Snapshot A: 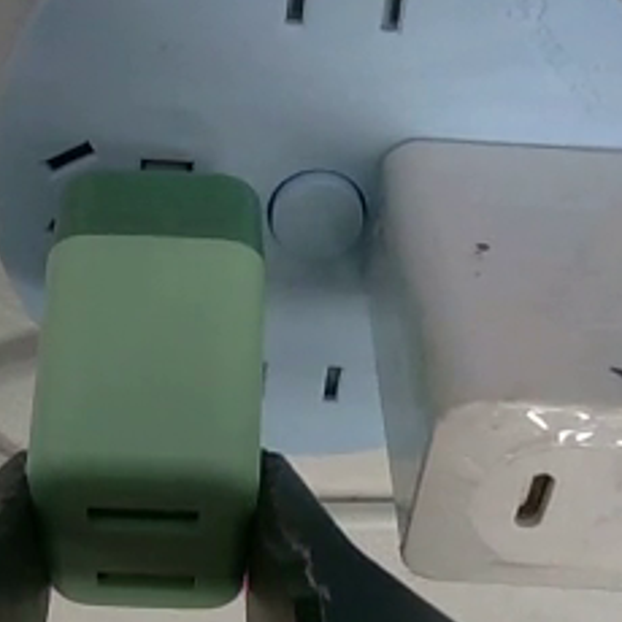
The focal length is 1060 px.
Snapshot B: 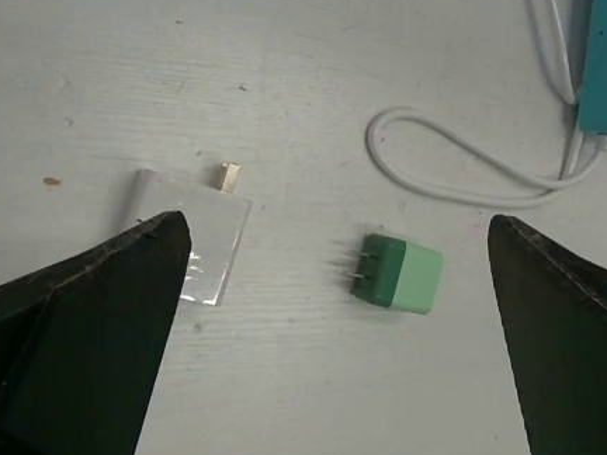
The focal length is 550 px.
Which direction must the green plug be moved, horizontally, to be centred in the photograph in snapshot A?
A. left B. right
B
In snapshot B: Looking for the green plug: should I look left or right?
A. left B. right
B
